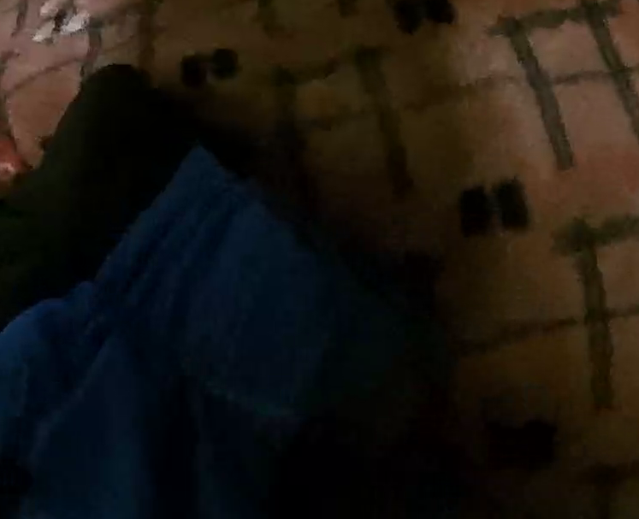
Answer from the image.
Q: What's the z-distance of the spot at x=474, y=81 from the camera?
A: The depth is 11.4 cm.
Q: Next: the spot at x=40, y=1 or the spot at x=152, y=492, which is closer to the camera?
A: That would be the spot at x=152, y=492.
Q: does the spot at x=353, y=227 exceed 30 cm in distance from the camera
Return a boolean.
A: False
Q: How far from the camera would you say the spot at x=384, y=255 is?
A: Around 11.5 cm.
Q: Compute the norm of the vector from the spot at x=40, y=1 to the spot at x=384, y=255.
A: Around 15.6 cm.
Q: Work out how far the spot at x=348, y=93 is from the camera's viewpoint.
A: The camera is 12.3 cm from the spot at x=348, y=93.
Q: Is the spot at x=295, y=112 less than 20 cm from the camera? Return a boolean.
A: True
